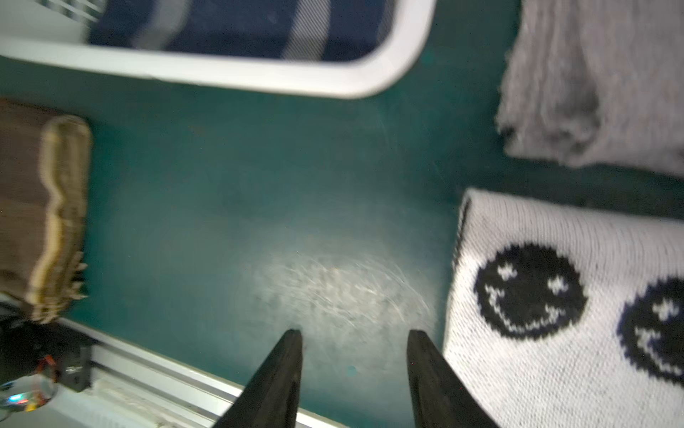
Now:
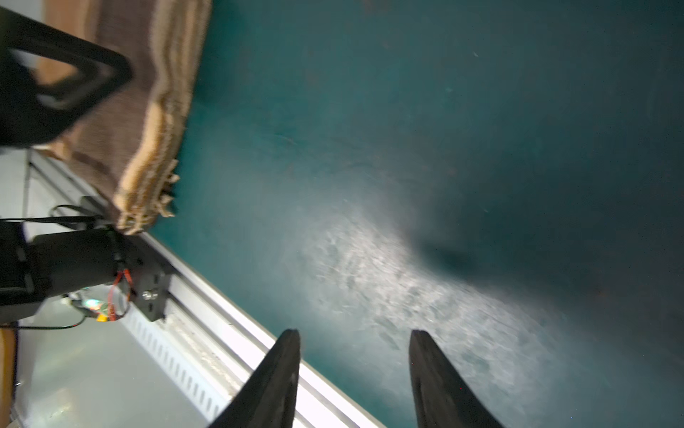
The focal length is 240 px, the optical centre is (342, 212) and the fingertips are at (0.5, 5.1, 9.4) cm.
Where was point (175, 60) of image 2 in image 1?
[65, 180]
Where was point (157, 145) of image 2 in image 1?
[60, 245]
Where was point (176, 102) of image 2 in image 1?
[73, 209]
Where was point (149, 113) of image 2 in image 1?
[49, 223]
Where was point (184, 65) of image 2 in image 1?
[75, 182]
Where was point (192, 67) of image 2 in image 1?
[83, 180]
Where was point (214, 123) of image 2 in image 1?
[109, 216]
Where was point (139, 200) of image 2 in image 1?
[50, 292]
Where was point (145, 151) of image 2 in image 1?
[50, 252]
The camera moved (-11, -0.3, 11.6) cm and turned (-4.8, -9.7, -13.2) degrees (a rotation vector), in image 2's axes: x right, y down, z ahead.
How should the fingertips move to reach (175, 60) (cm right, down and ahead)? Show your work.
Match in image 1: (65, 180)
Lens distortion: small, but non-square pixels can throw off triangulation
Depth by eye ≈ 21.7 cm
Right of the camera ≈ -15.2 cm
Down from the camera ≈ -12.8 cm
From the fingertips = (right, down, depth) - fingertips = (-15.2, -12.8, 21.7) - (0.5, 5.1, 9.4) = (-15.7, -17.9, 12.3) cm
Between the fingers? no
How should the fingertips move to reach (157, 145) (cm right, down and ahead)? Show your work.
Match in image 1: (60, 245)
Lens distortion: small, but non-square pixels can throw off triangulation
Depth by eye ≈ 22.9 cm
Right of the camera ≈ -17.8 cm
Down from the camera ≈ -6.0 cm
From the fingertips = (right, down, depth) - fingertips = (-17.8, -6.0, 22.9) - (0.5, 5.1, 9.4) = (-18.3, -11.1, 13.5) cm
Between the fingers? no
